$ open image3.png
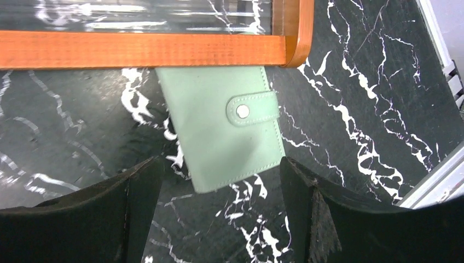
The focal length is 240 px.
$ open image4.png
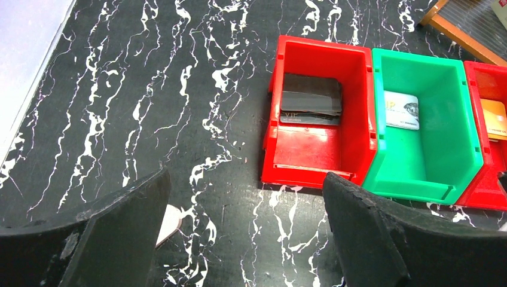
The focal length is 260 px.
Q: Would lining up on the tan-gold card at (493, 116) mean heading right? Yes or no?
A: Yes
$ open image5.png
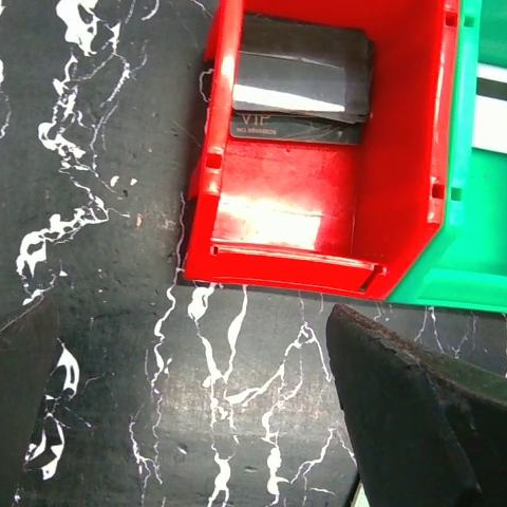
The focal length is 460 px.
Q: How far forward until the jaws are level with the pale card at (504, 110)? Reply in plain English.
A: 190 mm or so.
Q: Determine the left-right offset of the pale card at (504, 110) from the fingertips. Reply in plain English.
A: 211 mm to the right, roughly.
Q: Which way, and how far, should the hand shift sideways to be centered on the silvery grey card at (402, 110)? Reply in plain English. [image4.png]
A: 230 mm to the right or so.
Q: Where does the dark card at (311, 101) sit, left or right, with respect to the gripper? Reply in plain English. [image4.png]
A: The dark card at (311, 101)? right.
